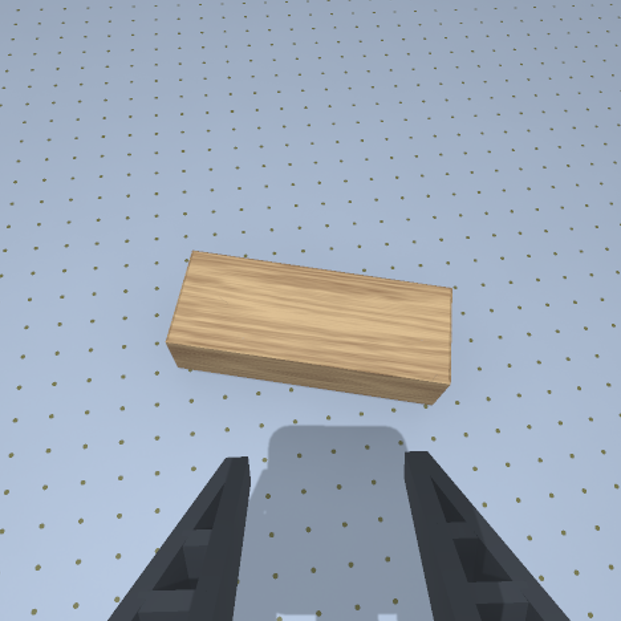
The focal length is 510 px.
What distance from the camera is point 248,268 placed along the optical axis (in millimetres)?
178

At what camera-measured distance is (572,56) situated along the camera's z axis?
280mm

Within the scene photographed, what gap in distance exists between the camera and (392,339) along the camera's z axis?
0.168 metres

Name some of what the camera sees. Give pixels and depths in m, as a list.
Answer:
- block (313,328): 0.169 m

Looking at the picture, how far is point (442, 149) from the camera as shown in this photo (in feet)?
0.798

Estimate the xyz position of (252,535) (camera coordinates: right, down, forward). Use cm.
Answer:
(-1.8, 7.1, 16.0)

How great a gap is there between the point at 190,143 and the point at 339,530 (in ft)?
0.579

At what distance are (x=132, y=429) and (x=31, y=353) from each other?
49mm

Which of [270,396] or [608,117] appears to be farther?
[608,117]

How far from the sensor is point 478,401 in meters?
0.185

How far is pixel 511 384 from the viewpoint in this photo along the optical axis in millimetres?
189

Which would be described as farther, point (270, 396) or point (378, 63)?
point (378, 63)

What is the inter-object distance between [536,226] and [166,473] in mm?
181

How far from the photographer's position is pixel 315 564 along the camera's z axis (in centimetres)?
15.7

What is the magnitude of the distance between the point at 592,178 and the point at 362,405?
158 mm

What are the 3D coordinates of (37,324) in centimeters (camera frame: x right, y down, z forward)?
(-10.2, 0.5, 19.1)

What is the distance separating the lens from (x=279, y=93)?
0.837ft
